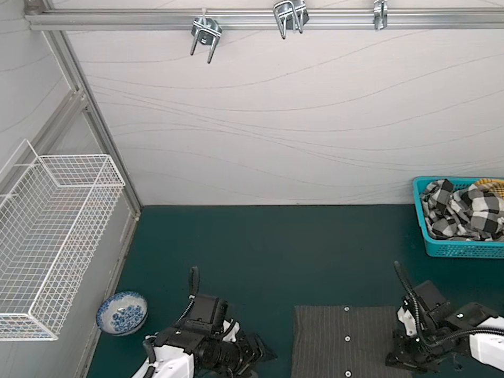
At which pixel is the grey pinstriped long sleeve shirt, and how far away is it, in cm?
(332, 361), 88.1 cm
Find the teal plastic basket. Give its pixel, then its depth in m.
(435, 248), 1.072 m
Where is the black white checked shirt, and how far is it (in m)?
(474, 212), 1.051 m
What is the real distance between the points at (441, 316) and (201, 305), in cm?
42.3
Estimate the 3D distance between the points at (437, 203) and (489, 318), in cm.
53.1
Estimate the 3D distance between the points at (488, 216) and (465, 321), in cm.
51.1
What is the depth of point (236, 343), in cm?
77.4
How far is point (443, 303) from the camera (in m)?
0.689
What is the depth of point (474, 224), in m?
1.036
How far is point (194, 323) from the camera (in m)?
0.684
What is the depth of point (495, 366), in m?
0.577
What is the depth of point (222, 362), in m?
0.712
